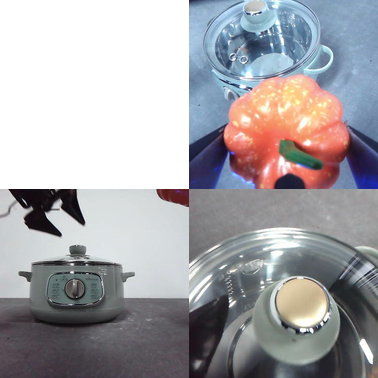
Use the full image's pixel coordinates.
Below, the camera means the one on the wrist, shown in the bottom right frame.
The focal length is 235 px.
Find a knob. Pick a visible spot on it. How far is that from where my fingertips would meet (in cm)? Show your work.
Where the fingertips would meet: pixel (308, 301), depth ≈ 13.3 cm
Knob: pixel (297, 323), depth ≈ 17.2 cm
Forward = object depth − fingertip depth = 17.2 − 13.3 = 3.9 cm
Right of the fingertips ≈ -0.8 cm
Down from the fingertips ≈ 2.4 cm
Total distance = √(forward² + right² + down²) = √(3.9² + (-0.8)² + 2.4²) = 4.6 cm
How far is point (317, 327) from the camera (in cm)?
17.2
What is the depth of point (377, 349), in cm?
26.1
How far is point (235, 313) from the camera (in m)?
0.282
